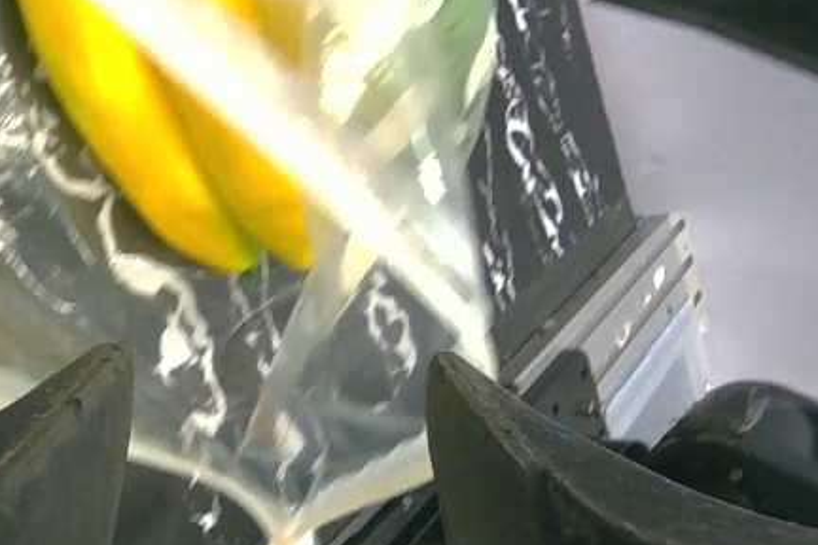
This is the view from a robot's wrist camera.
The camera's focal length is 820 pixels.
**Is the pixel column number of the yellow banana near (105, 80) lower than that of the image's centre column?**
yes

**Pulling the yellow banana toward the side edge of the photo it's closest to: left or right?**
left

